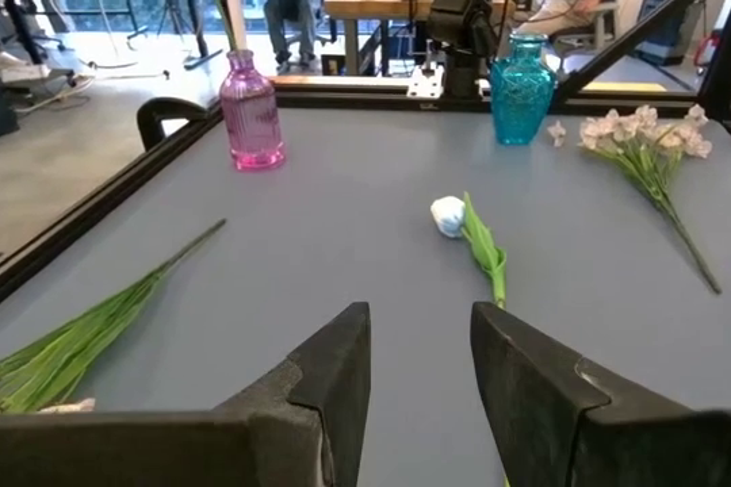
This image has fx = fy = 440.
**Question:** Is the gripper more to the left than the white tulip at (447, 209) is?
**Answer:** yes

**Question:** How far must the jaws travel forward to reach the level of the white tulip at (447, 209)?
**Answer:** 28.7 cm

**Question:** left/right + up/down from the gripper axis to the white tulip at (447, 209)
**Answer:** 4.9 cm to the right, 4.7 cm down

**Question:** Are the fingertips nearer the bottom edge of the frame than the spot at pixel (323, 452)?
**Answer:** no

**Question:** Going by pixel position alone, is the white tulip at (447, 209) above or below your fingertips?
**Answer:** above

